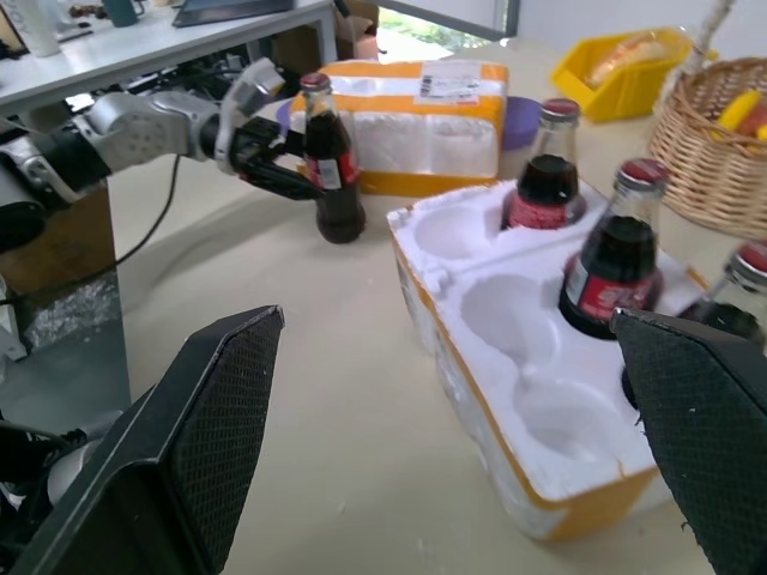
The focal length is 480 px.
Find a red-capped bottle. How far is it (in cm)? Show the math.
Pixel: (614, 274)
Opposite edges: (586, 332), (668, 175)
Apparent size = √((668 - 586)² + (332 - 175)²) = 177 px
Physical size ≈ 11.7 cm
Distance from the camera = focal length · physical size / apparent size = 480 · 11.7 / 177 = 31.7 cm
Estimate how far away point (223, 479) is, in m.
0.069
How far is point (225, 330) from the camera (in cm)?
7.9
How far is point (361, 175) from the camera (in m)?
0.567
